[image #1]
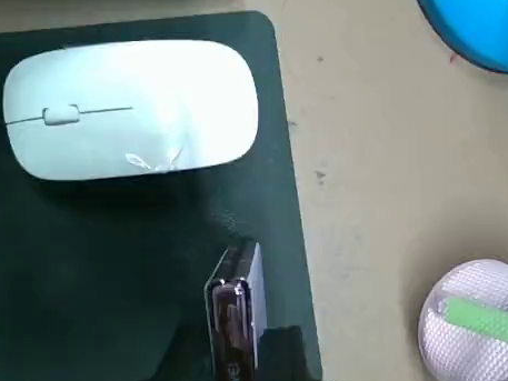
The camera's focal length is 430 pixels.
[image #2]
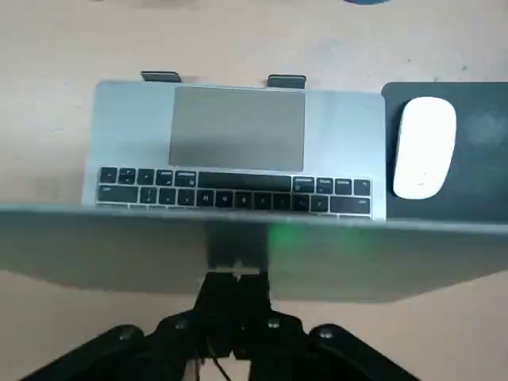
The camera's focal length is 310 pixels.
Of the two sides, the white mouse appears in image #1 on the left.
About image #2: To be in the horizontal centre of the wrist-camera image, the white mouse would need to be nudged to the left.
